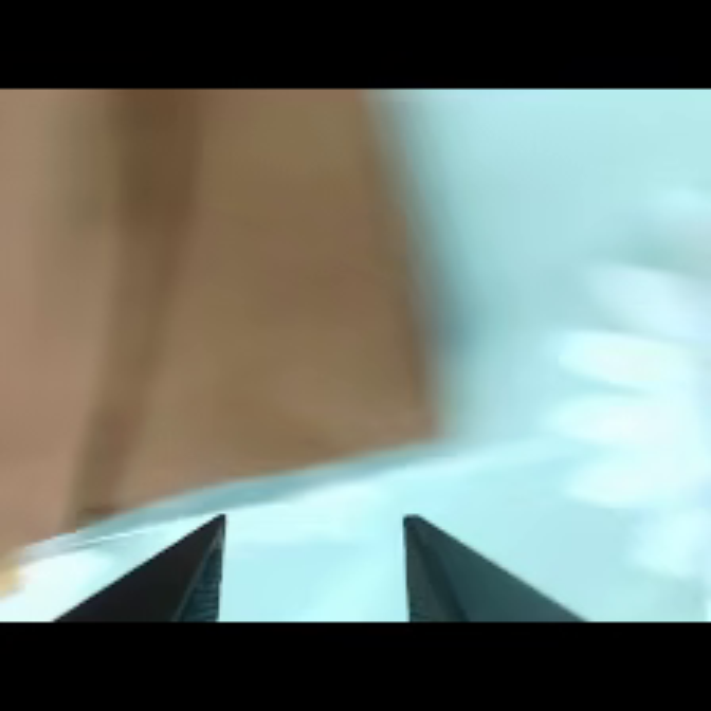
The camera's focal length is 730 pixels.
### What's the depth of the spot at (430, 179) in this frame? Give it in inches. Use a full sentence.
Along the camera's viewing axis, the spot at (430, 179) is 8.9in out.

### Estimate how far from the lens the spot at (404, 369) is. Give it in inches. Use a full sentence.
The spot at (404, 369) lies at roughly 9.6in from the camera.

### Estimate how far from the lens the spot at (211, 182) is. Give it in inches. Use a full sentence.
The scene depth at the spot at (211, 182) is 10.4in.

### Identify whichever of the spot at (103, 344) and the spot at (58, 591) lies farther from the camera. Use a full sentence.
Ranking the spot at (103, 344) and the spot at (58, 591) by depth, the farther comes out as the spot at (58, 591).

